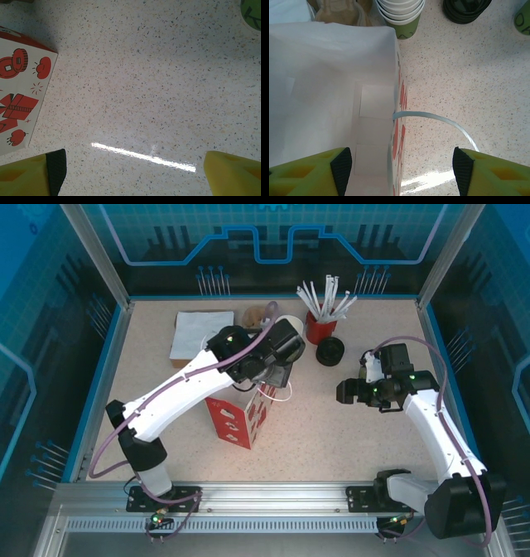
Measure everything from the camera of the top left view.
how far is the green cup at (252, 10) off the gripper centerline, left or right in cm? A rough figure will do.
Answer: 11 centimeters right
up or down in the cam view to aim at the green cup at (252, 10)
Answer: up
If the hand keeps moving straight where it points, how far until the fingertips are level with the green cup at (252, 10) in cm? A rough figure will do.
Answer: around 11 centimeters
